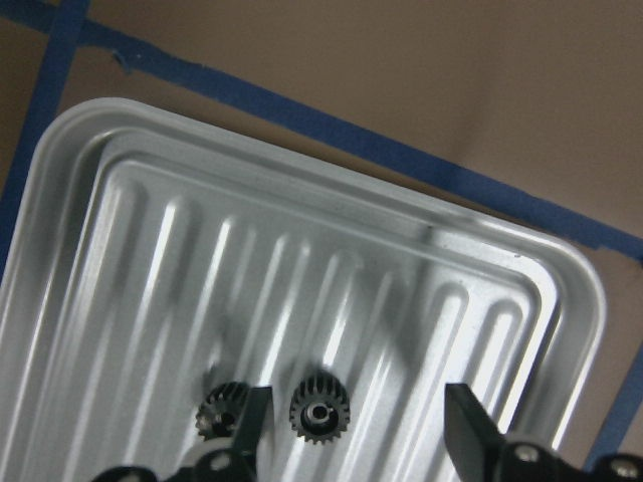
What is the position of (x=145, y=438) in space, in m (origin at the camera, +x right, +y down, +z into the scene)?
(-0.066, 0.073, 0.174)

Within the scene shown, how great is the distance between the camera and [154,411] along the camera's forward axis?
17.3 centimetres

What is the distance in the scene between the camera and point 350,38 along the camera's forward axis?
0.528 feet

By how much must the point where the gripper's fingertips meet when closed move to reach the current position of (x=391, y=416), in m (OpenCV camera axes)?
(0.013, 0.007, 0.013)

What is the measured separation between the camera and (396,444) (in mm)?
175

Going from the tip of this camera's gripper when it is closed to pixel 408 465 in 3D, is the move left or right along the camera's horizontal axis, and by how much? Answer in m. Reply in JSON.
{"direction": "right", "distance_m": 0.020}

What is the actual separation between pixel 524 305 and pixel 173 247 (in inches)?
5.06

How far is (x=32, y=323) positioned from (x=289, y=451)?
0.344 ft

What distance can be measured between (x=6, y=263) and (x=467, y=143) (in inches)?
6.79

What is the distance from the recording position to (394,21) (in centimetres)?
16.0

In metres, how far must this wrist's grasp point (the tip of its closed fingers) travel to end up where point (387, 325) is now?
0.031

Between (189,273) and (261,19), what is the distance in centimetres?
9.2

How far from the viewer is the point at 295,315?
169 mm

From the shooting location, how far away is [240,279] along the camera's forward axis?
6.59 inches

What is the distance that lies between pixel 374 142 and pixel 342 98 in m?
0.019

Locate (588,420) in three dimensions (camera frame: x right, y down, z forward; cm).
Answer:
(10.1, 6.8, 17.7)

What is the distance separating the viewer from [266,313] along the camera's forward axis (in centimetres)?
16.9

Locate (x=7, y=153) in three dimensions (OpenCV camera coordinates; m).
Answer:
(-0.112, -0.032, 0.165)

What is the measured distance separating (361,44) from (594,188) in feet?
0.320

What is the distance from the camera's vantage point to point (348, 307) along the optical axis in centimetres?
16.9

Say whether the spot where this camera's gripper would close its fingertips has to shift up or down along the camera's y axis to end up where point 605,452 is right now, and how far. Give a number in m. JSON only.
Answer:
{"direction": "down", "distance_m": 0.024}

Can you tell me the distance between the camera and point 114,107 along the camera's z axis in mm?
151
